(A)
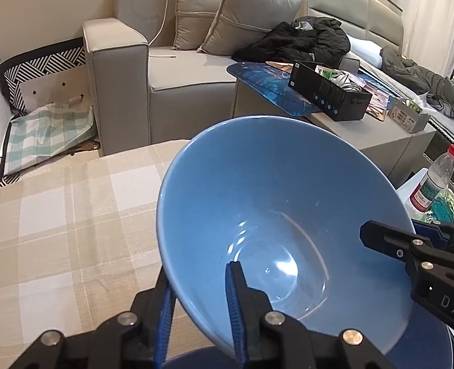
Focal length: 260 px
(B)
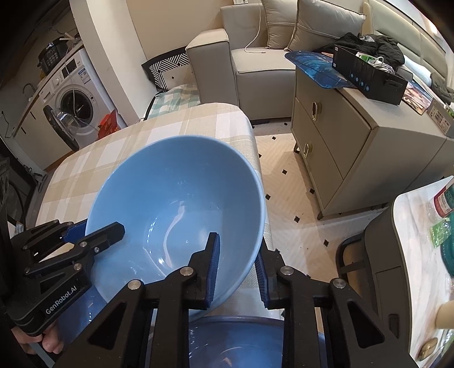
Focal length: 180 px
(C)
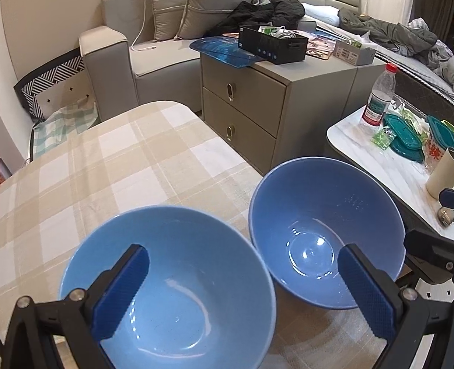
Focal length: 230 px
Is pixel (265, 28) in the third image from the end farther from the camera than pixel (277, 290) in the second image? yes
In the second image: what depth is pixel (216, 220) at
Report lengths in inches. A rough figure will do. about 7 in
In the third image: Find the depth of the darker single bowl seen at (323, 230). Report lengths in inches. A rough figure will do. about 10 in
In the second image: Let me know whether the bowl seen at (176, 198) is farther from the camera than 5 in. yes
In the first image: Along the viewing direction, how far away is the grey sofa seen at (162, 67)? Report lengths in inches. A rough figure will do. about 38 in
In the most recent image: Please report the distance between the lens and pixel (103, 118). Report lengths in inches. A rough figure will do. about 33 in
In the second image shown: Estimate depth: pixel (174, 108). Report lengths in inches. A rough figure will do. about 44 in
